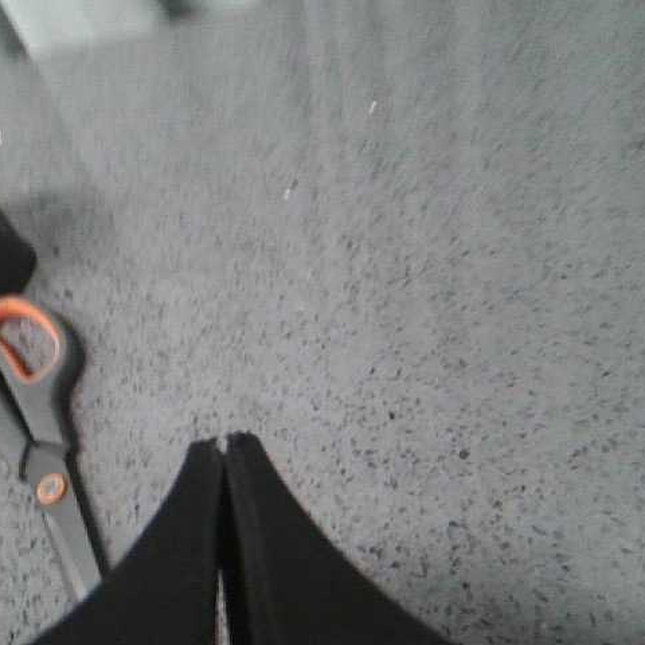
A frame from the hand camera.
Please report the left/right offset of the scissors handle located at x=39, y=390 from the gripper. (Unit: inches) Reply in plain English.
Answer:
Compared with the fingertips, the scissors handle located at x=39, y=390 sits off to the side by 3.1 inches to the left.
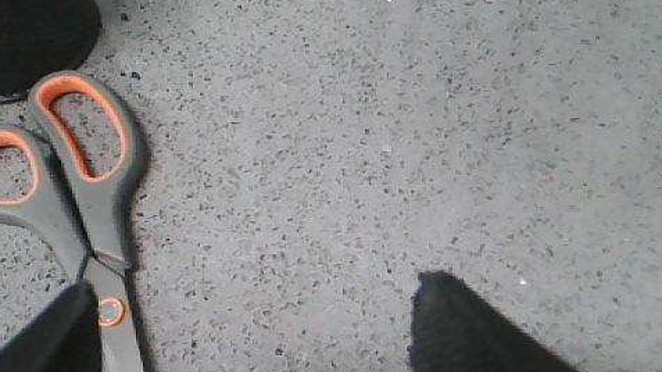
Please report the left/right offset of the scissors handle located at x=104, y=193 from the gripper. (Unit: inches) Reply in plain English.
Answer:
Compared with the fingertips, the scissors handle located at x=104, y=193 sits off to the side by 2.4 inches to the left.
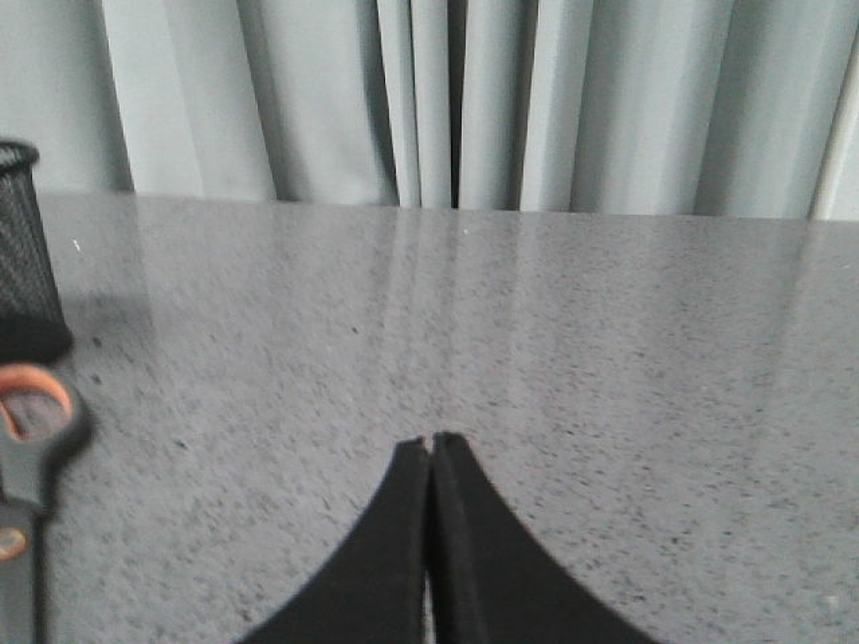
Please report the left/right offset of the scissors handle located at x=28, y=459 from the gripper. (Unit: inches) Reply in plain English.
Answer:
Compared with the fingertips, the scissors handle located at x=28, y=459 sits off to the side by 5.9 inches to the left.
